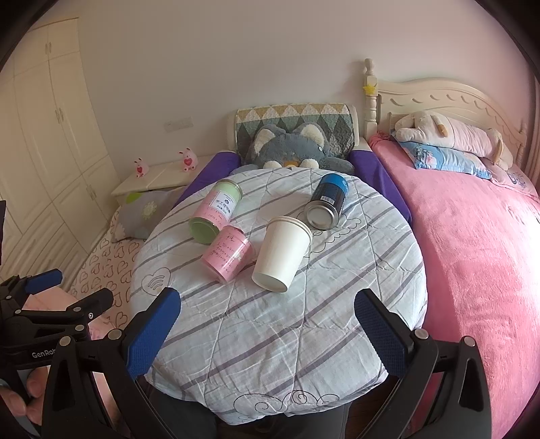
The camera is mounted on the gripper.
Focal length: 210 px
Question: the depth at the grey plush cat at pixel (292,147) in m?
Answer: 0.958 metres

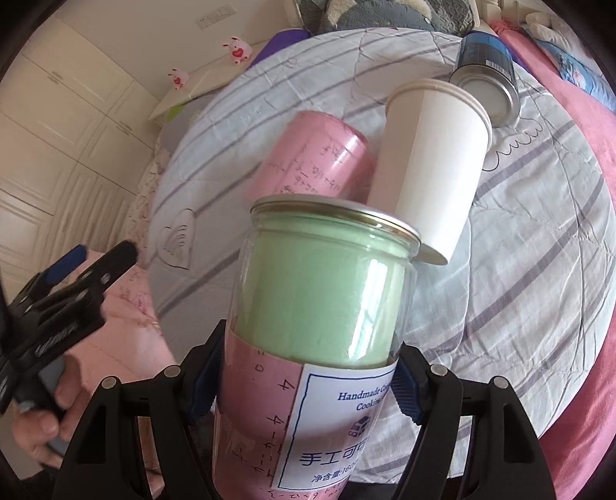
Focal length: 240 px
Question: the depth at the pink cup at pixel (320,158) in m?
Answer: 0.117 metres

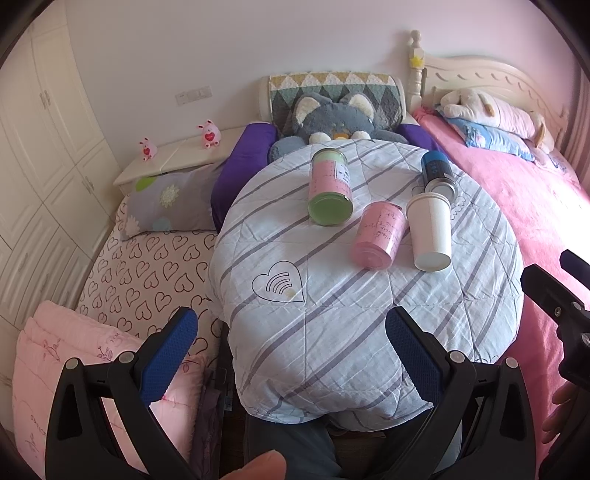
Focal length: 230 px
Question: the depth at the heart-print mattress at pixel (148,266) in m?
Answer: 0.908 metres

